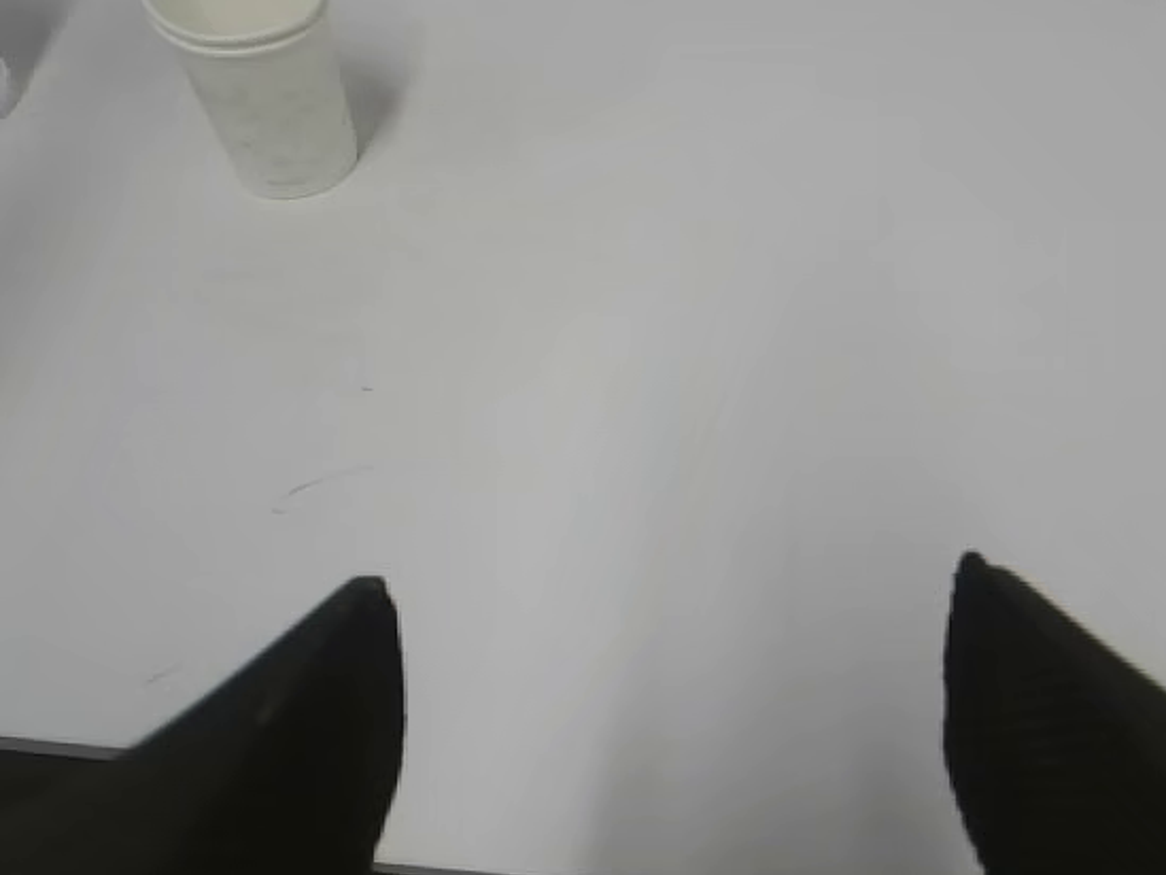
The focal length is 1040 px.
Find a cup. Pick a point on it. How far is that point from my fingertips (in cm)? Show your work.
Where the fingertips would meet: at (674, 638), depth: about 12.1 cm
Cup: at (255, 66), depth: about 38.4 cm
Ahead = object depth - fingertip depth = 38.4 - 12.1 = 26.3 cm
Right of the fingertips: about -15.5 cm
Down from the fingertips: about -15.5 cm
Distance = sqrt(ahead^2 + right^2 + down^2) = sqrt(26.3^2 + (-15.5)^2 + (-15.5)^2) = 34.2 cm
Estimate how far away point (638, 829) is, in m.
0.31
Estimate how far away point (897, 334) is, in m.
0.42
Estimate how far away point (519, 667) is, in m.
0.34
